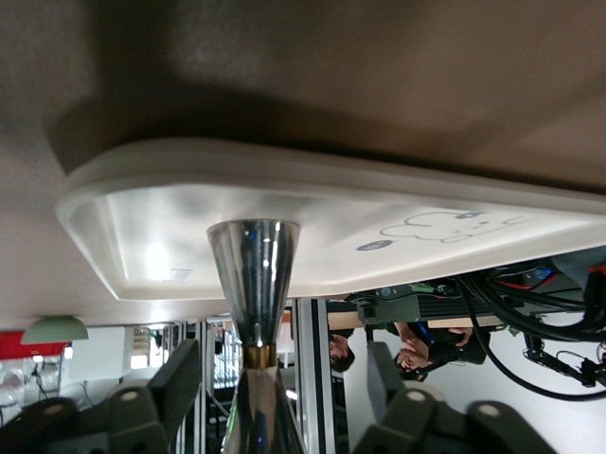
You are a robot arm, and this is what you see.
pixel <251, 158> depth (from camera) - 77 mm
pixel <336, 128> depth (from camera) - 83 mm
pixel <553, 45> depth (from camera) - 60 mm
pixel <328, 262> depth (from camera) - 262 mm
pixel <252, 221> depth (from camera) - 139 mm
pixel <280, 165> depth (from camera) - 79 mm
